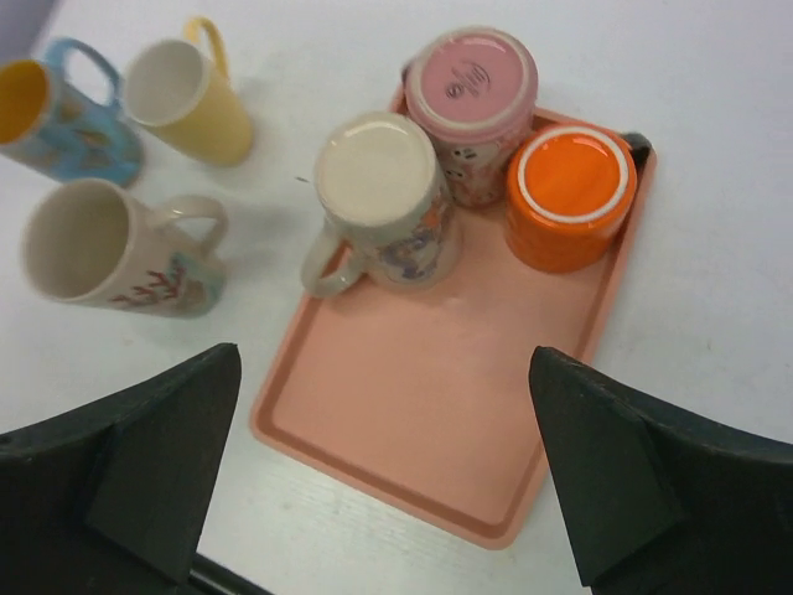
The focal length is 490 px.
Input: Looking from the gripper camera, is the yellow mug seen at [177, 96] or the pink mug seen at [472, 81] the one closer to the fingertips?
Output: the pink mug
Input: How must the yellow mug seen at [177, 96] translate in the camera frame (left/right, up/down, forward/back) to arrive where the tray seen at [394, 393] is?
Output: right 20 cm, down 26 cm, back 4 cm
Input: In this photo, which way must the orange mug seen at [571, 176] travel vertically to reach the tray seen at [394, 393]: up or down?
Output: down
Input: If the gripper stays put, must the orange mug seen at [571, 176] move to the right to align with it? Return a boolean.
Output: false
